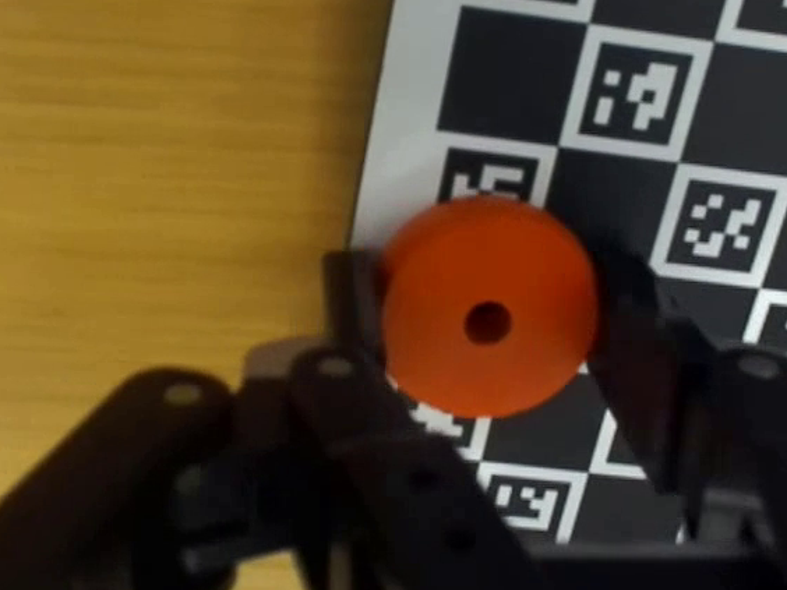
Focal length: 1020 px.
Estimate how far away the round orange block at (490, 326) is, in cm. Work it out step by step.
Real size ≈ 3.6 cm
Opposite edges: (490, 197), (490, 416)
Apparent size = 416 - 197 = 219 px
Distance from the camera = focal length · real size / apparent size = 1020 · 3.6 / 219 = 16.8 cm
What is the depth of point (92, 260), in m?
0.179
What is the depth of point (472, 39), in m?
0.157
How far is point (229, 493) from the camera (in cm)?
11.6
